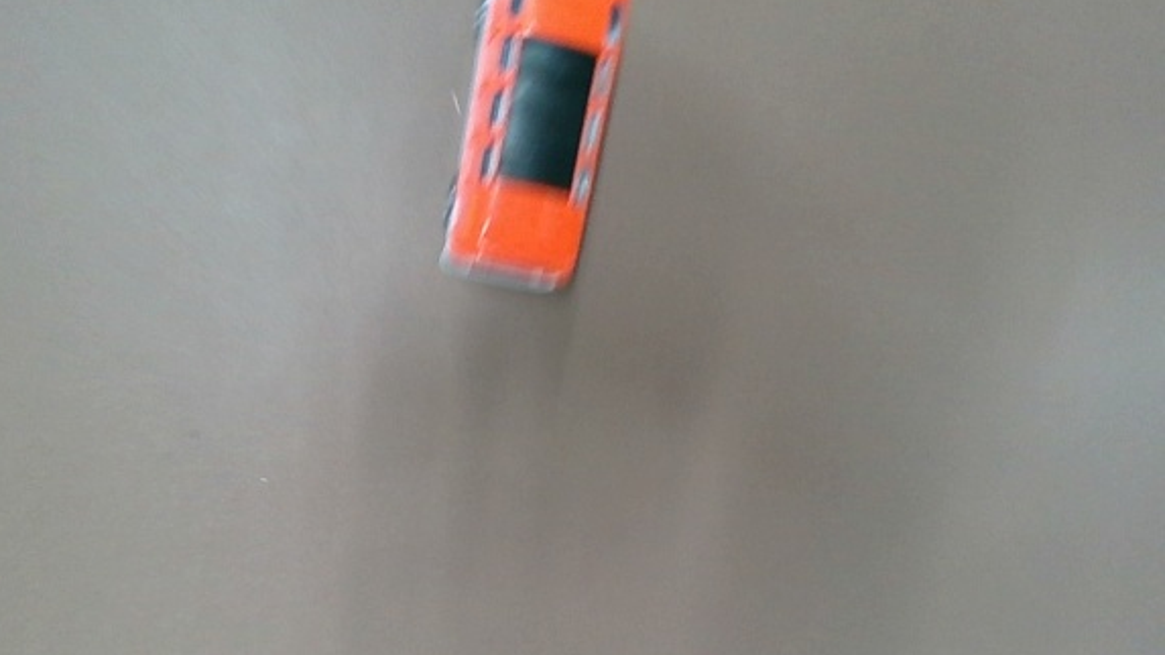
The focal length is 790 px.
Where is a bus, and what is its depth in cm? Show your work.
Position in the image: (537, 108)
Opposite edges: (470, 96), (607, 123)
Size in pixels = √((607 - 470)² + (123 - 96)²) = 140 px
Actual size ≈ 4.9 cm
Depth = focal length × actual size / size in pixels = 790 × 4.9 / 140 = 27.7 cm
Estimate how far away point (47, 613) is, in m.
0.325
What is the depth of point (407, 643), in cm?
35.1
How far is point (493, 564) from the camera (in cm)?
34.9
